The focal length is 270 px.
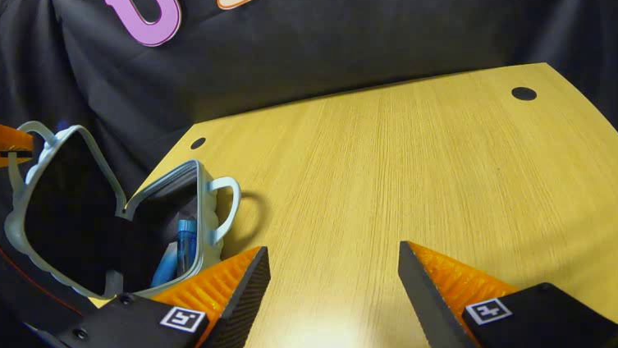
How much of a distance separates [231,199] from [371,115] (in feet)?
1.157

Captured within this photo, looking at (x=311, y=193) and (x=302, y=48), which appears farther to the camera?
(x=302, y=48)

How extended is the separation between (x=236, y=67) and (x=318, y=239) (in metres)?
0.544

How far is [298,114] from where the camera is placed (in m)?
0.662

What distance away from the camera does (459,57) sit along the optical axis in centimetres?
49.7

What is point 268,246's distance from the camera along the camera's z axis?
1.279 feet

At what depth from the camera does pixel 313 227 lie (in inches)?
15.27

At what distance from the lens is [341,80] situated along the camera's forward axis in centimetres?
61.9

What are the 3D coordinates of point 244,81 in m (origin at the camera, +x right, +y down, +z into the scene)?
(-0.184, -0.282, 0.670)

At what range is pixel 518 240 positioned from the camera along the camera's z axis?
235mm

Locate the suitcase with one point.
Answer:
(52, 222)

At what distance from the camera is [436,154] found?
394mm

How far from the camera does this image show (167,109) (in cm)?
80.0

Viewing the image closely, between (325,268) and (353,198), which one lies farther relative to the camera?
(353,198)

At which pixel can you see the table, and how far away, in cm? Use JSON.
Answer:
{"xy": [429, 181], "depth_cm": 36.3}

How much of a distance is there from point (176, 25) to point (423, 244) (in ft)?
2.563

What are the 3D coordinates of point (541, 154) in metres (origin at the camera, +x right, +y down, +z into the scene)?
(0.361, -0.019, 0.294)

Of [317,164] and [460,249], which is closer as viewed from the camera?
[460,249]

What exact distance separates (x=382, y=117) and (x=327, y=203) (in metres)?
0.252
